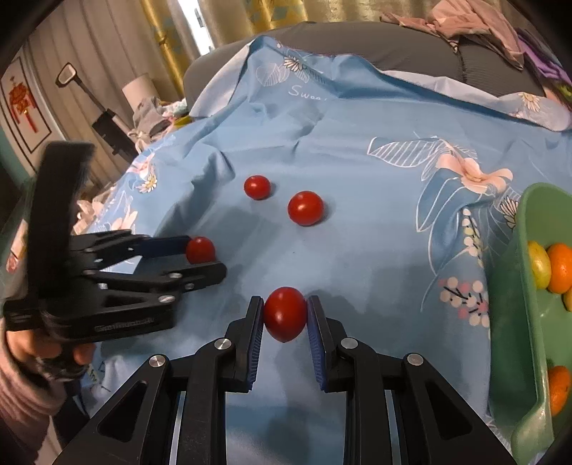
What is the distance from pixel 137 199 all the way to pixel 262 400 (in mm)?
349

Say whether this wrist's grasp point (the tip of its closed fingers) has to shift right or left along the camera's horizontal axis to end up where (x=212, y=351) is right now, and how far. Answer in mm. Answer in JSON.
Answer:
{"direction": "left", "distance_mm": 28}

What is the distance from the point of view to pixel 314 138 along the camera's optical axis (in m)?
0.235

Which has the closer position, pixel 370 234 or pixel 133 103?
pixel 370 234

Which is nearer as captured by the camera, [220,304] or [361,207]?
[220,304]

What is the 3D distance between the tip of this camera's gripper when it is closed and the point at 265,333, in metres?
0.035

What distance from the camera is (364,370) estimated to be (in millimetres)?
62

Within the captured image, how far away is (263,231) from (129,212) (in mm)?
252

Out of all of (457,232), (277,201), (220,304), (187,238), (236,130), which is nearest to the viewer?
(457,232)

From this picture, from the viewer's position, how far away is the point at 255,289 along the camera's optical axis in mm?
173

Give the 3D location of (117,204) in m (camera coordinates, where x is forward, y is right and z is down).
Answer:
(0.327, -0.320, -0.078)

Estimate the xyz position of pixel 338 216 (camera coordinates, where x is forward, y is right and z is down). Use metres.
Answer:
(0.196, 0.048, -0.026)

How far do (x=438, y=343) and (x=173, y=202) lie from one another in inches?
10.95

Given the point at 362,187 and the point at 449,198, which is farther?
the point at 362,187

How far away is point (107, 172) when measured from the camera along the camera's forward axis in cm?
144.9

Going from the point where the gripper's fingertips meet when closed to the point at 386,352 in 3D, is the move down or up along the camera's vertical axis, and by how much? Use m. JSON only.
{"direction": "down", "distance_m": 0.031}

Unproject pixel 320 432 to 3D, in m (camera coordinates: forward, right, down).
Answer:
(0.094, 0.021, 0.110)

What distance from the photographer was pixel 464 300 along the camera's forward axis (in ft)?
0.315

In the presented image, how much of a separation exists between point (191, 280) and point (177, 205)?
118mm

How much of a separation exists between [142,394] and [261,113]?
1.454ft

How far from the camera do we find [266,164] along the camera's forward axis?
257mm

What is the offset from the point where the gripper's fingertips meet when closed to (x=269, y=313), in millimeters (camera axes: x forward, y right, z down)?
(-18, -9, -1)

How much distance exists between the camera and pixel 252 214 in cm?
22.6

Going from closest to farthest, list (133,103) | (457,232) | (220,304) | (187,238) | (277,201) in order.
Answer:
(457,232) → (220,304) → (187,238) → (277,201) → (133,103)

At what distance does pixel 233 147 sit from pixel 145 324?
25.0cm

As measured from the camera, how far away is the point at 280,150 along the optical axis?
0.245m

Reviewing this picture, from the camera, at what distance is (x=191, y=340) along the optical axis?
0.511 feet
